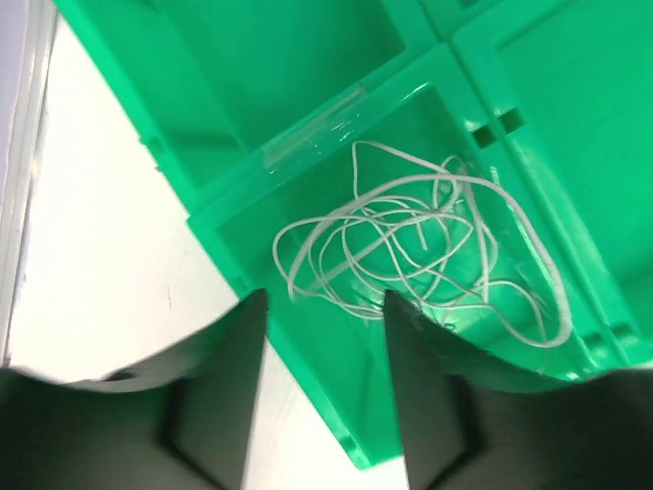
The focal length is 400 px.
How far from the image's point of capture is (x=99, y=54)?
0.167 m

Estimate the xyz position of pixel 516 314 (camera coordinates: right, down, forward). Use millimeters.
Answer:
(106, 36, 226)

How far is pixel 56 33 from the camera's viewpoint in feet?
0.836

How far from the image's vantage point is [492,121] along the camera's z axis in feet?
0.457

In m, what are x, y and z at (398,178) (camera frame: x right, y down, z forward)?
(0.038, -0.041, 0.222)

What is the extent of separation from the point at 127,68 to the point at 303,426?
237 mm

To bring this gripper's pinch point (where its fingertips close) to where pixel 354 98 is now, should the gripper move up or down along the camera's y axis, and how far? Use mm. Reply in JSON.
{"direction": "up", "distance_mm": 73}

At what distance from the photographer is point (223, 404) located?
0.291 feet

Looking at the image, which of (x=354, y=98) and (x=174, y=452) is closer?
(x=174, y=452)

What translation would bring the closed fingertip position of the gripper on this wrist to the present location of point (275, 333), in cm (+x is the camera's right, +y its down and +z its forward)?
(-2.2, 2.0, 3.0)

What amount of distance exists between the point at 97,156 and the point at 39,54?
0.076m

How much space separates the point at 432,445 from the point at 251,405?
58 millimetres

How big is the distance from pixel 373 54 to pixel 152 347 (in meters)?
0.243

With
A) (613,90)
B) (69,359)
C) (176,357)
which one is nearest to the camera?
(176,357)

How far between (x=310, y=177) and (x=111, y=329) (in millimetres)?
190

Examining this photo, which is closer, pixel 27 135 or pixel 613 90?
pixel 613 90

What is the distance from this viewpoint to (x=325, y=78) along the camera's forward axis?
0.720 ft

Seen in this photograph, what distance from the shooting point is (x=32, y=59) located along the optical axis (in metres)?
0.263

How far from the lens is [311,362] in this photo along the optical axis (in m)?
0.187

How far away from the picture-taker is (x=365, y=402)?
0.215 metres

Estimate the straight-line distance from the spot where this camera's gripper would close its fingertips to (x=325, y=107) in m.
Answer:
0.071

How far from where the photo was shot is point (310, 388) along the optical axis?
0.606ft

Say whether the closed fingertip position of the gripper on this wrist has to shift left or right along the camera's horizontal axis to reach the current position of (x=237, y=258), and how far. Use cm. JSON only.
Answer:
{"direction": "left", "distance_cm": 3.9}

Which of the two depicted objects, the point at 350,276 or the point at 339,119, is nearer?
the point at 339,119

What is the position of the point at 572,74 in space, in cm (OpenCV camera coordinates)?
(11.9, -8.7, 19.4)

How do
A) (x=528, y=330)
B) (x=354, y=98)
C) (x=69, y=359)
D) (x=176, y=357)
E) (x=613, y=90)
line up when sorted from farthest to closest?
(x=69, y=359), (x=528, y=330), (x=613, y=90), (x=354, y=98), (x=176, y=357)

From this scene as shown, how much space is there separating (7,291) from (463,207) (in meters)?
0.340
